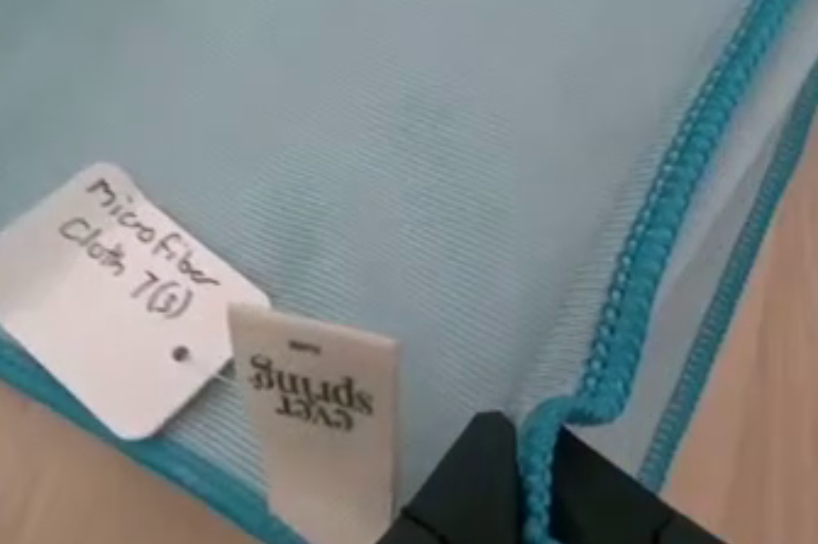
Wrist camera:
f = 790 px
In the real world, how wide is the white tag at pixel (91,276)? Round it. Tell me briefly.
My estimate is 5 centimetres.
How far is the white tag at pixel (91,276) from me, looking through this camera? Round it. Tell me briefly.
Close to 14 centimetres.
